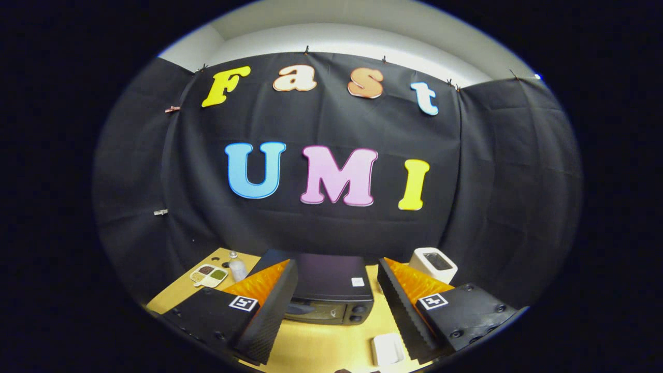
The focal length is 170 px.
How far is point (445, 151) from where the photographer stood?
2.868 feet

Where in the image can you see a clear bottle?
[237, 267]

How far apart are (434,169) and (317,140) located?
2.268 ft

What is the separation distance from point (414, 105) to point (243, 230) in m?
1.303

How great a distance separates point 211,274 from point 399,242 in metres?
0.986

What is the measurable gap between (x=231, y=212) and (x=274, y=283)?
2.906 ft

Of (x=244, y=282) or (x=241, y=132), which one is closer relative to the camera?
(x=244, y=282)

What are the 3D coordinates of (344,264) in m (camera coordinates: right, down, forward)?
(0.023, 0.234, 0.448)

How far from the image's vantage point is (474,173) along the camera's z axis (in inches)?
32.69

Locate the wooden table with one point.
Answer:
(311,347)

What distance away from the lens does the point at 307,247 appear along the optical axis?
87.8 cm

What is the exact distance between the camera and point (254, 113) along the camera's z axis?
0.746 metres

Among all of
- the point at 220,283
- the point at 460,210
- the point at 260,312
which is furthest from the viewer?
the point at 460,210

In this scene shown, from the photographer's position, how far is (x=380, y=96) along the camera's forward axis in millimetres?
800

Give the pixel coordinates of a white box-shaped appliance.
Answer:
(433, 264)

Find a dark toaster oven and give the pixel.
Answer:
(331, 290)

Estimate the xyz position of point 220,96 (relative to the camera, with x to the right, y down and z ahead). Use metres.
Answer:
(-0.725, -0.695, 0.696)

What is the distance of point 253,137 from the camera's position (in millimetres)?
770

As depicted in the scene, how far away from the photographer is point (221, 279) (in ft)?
1.517

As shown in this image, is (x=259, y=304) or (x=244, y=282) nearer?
(x=259, y=304)

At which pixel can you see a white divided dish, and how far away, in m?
(209, 276), 0.455 m

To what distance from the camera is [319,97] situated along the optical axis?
0.769 metres
